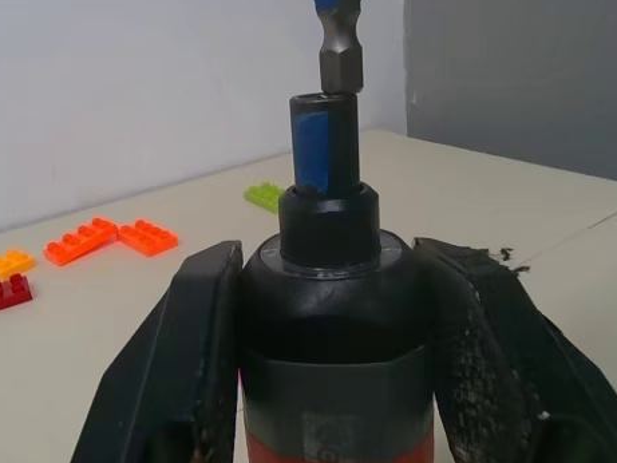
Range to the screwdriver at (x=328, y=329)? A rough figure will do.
It's about 8 cm away.

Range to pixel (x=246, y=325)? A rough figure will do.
It's about 8 cm away.

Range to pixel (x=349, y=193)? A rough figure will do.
It's about 8 cm away.

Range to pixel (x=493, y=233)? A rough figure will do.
It's about 44 cm away.

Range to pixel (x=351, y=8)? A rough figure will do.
It's about 8 cm away.

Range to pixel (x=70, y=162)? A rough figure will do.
It's about 58 cm away.

